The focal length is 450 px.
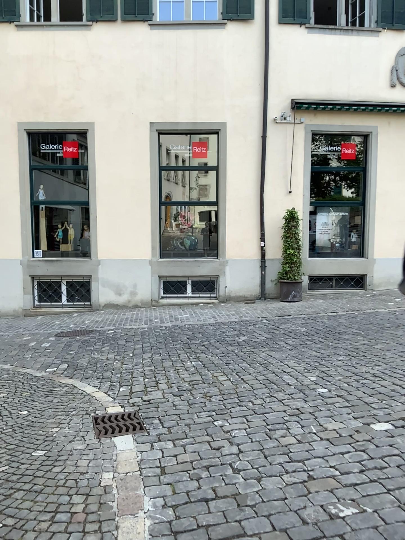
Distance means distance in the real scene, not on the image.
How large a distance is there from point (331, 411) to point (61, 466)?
2.10m

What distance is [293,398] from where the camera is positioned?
4.01 metres

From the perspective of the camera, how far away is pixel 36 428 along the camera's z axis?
362cm

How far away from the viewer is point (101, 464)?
2994 millimetres

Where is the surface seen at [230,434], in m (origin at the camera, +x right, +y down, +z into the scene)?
(0.20, 1.24, 3.35)

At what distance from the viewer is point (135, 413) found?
3.88m

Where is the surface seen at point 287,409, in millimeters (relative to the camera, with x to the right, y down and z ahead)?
(701, 1181, 3766)

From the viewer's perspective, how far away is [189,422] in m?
3.65

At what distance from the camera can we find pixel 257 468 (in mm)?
2814

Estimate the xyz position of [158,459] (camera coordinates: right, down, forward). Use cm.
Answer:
(-30, 128, 301)

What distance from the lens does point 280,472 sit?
8.98ft

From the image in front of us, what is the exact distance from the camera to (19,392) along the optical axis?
4.54 metres

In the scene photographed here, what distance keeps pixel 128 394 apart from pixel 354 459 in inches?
91.5

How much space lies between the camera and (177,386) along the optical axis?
4.62 meters
